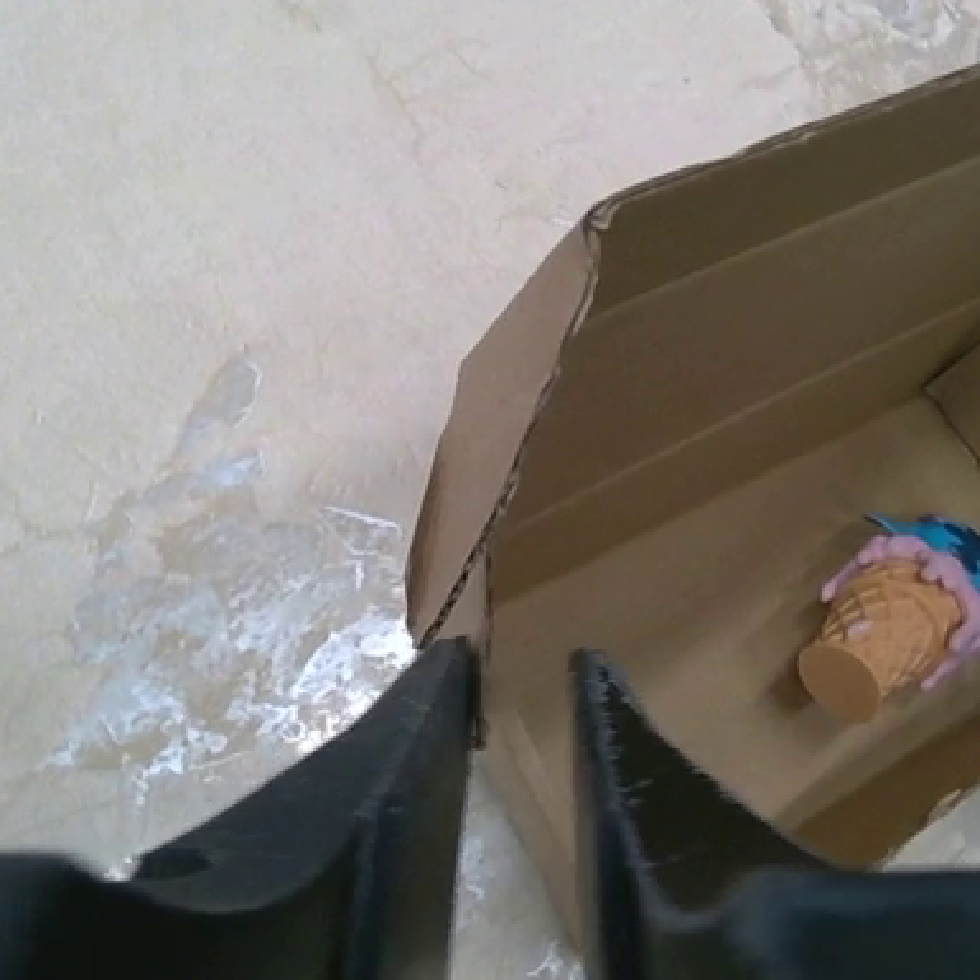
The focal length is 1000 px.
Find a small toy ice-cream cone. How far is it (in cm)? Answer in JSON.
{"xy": [889, 624], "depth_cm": 23.7}
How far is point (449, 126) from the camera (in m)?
0.317
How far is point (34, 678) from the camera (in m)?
0.244
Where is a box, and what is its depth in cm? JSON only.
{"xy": [889, 311], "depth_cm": 21.6}
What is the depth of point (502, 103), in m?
0.323
